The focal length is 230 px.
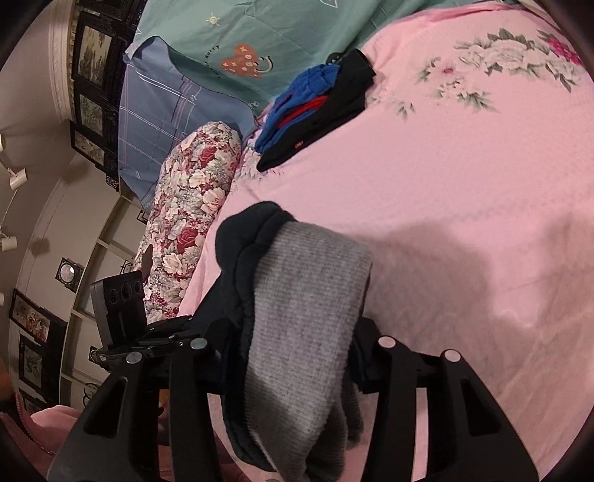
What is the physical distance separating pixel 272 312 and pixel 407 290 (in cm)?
11.9

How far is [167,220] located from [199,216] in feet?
0.495

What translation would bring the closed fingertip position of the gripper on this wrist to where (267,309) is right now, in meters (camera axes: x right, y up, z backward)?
(-0.012, 0.009, 0.041)

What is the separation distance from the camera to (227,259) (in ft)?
0.328

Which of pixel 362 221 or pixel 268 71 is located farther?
pixel 268 71

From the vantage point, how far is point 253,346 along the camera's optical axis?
0.086 meters

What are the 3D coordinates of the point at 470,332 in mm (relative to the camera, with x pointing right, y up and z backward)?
(113, -58, -105)

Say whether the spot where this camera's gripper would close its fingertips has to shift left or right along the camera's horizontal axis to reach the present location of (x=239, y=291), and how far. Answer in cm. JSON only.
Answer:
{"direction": "left", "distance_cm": 2.4}

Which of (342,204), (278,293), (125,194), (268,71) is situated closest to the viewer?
(278,293)

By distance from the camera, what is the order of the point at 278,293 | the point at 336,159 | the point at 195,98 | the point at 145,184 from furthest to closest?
the point at 145,184 → the point at 195,98 → the point at 336,159 → the point at 278,293

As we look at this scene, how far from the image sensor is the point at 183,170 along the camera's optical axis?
0.694 m

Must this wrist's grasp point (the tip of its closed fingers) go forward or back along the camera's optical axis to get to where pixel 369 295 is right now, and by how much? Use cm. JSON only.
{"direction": "forward", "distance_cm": 5.3}

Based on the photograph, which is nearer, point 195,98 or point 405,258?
point 405,258

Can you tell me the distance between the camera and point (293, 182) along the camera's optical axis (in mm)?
389

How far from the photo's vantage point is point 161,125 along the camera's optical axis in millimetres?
834

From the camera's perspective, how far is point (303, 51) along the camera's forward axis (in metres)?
0.457

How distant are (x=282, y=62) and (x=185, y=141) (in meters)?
0.452

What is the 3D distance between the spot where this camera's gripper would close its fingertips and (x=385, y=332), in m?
0.079

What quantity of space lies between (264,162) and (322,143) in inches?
6.28

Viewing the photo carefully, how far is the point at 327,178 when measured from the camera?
12.48 inches

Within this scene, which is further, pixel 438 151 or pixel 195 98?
pixel 195 98

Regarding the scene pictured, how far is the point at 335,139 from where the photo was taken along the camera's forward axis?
1.141ft

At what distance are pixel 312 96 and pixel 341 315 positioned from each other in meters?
0.412

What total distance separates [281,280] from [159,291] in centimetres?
59.9

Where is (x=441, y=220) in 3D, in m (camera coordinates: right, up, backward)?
(0.123, 0.018, -0.162)

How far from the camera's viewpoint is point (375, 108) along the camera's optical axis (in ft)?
0.969

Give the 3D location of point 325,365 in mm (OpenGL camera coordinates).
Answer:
(12, -46, -76)
